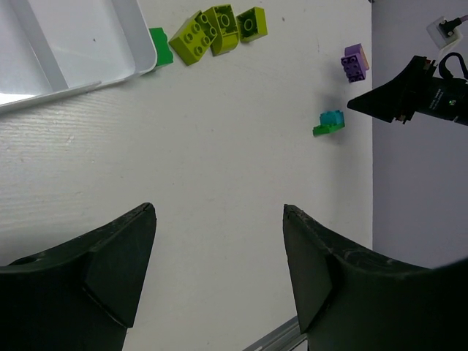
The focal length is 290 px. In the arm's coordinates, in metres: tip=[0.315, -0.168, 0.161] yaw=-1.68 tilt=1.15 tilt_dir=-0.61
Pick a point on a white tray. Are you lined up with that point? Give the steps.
White tray: pixel (138, 44)
Going straight down, the gripper lands at: (100, 202)
Gap right in the picture ≈ 0.020 m
Gap up in the picture ≈ 0.140 m
Picture right, in the arm's axes = (cos(yaw), sin(yaw)) = (cos(-1.68), sin(-1.68)) = (-0.109, -0.994)
Picture up, in the arm's axes = (-sin(yaw), cos(yaw)) = (0.994, -0.109)
Move = gap right · picture right + gap up · picture up = 0.020 · (-0.109, -0.994) + 0.140 · (0.994, -0.109) = (0.137, -0.035) m
New position = tip + move = (0.315, -0.168) + (0.137, -0.035) = (0.452, -0.203) m
Length of the move = √(0.137² + (-0.035)²) = 0.141 m
Lined up (within 0.02 m)? 0.141 ≥ 0.02, so no
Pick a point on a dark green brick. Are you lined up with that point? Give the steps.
Dark green brick: pixel (159, 45)
Going straight down, the gripper lands at: (100, 202)
Gap right in the picture ≈ 0.035 m
Gap up in the picture ≈ 0.141 m
Picture right, in the arm's axes = (cos(yaw), sin(yaw)) = (cos(-1.68), sin(-1.68)) = (-0.109, -0.994)
Picture up, in the arm's axes = (-sin(yaw), cos(yaw)) = (0.994, -0.109)
Move = gap right · picture right + gap up · picture up = 0.035 · (-0.109, -0.994) + 0.141 · (0.994, -0.109) = (0.136, -0.050) m
New position = tip + move = (0.315, -0.168) + (0.136, -0.050) = (0.451, -0.218) m
Length of the move = √(0.136² + (-0.050)²) = 0.145 m
Lined up (within 0.02 m)? 0.145 ≥ 0.02, so no
